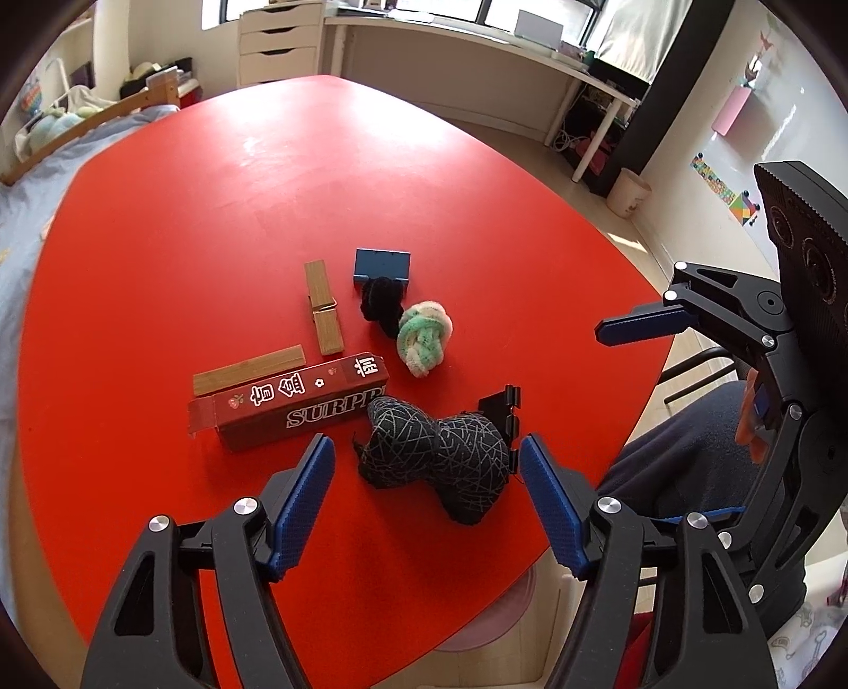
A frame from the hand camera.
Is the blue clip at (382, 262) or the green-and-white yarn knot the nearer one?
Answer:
The green-and-white yarn knot.
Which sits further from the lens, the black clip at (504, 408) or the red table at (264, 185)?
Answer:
The red table.
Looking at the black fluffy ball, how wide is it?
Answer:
0.9 inches.
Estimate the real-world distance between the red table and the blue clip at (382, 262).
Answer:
5.7 inches.
